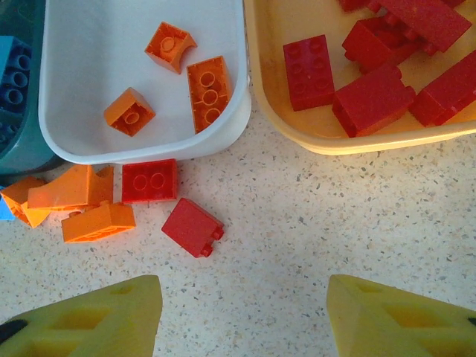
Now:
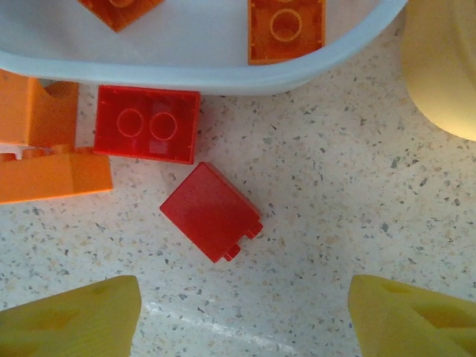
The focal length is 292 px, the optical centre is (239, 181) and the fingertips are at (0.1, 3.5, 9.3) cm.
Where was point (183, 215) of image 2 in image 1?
[174, 231]
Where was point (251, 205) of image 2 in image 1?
[217, 220]
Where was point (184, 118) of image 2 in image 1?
[168, 174]
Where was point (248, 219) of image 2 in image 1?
[211, 227]
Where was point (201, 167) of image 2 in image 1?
[181, 201]
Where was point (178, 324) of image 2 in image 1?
[182, 311]
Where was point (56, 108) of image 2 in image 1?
[101, 183]
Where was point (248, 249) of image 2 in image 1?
[219, 250]
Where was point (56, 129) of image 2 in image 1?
[102, 194]
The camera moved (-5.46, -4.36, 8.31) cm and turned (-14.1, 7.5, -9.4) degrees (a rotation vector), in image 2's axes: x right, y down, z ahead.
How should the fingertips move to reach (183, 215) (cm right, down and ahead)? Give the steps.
In image 1: (174, 231)
Lens distortion: small
Without the rotation = (174, 231) rotated by (14.1, -7.5, 9.4) degrees = (131, 145)
Disparity in y = 145 - 215 = -70 px
Pixels from centre = 145 - 181 = -36 px
Depth = (focal length * move down - pixels from centre * move ahead) / disparity = (292 * (-4.36) - (-36) * 8.31) / (-70) = (-1273.12 - (-299.16)) / (-70) = -973.96 / (-70) = 13.9 cm
Right of the camera = (x - centre x) * depth / focal length = (183 - 239) * 13.9 / 292 = -2.7 cm
Down from the camera = (y - centre y) * depth / focal length = (215 - 181) * 13.9 / 292 = 1.6 cm
Offset = (right, down, depth) - fingertips = (-2.7, 1.6, 13.9) - (0.1, 3.5, 9.3) = (-2.8, -1.9, 4.6) cm
Between the fingers? no
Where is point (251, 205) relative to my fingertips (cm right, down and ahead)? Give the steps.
In image 1: (217, 220)
Lens distortion: small
Without the rotation = (217, 220) rotated by (14.1, -7.5, 9.4) degrees = (178, 141)
Disparity in x = 178 - 251 = -73 px
Pixels from centre = 178 - 239 = -61 px
Depth = (focal length * move right - pixels from centre * move ahead) / disparity = (292 * (-5.46) - (-61) * 8.31) / (-73) = (-1594.32 - (-506.91)) / (-73) = -1087.41 / (-73) = 14.9 cm
Right of the camera = (x - centre x) * depth / focal length = (251 - 239) * 14.9 / 292 = 0.6 cm
Down from the camera = (y - centre y) * depth / focal length = (205 - 181) * 14.9 / 292 = 1.2 cm
Offset = (right, down, depth) - fingertips = (0.6, 1.2, 14.9) - (0.1, 3.5, 9.3) = (0.5, -2.3, 5.6) cm
Between the fingers? no
